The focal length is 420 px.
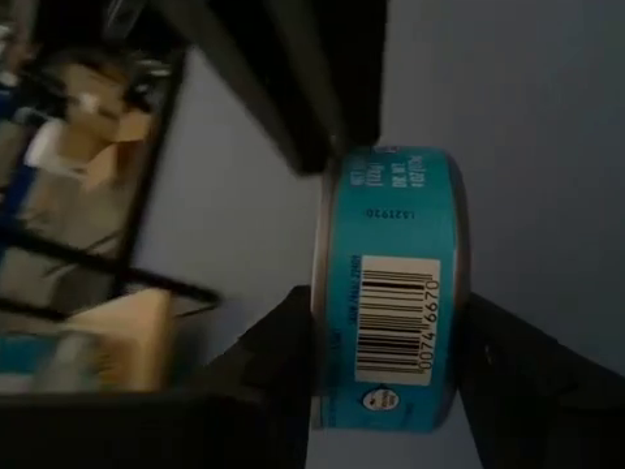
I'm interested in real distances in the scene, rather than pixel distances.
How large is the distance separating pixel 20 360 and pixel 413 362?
33.9cm

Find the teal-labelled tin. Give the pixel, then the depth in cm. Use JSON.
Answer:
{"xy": [389, 285], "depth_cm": 8.4}

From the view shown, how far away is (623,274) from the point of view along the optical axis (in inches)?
5.60

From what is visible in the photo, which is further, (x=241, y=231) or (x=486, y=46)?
(x=241, y=231)

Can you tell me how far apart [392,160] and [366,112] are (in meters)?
0.01

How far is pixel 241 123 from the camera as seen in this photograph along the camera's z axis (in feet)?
1.37

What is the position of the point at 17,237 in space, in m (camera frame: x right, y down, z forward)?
(-0.165, 0.002, 0.252)

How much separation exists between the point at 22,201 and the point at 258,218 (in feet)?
14.05

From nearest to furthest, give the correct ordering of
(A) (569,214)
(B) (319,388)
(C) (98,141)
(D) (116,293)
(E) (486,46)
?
1. (B) (319,388)
2. (A) (569,214)
3. (E) (486,46)
4. (D) (116,293)
5. (C) (98,141)

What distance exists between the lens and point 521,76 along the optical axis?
0.668ft

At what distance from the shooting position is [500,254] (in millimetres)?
179

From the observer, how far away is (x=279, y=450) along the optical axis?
0.209ft

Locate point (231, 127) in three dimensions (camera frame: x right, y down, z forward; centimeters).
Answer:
(-8.0, -10.8, 43.2)

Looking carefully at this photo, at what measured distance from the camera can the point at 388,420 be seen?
90 mm

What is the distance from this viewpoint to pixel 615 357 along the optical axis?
0.14m

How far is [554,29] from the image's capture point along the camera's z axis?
0.654ft

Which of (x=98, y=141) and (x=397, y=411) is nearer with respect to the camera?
(x=397, y=411)

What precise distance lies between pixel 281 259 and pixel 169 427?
0.842 feet
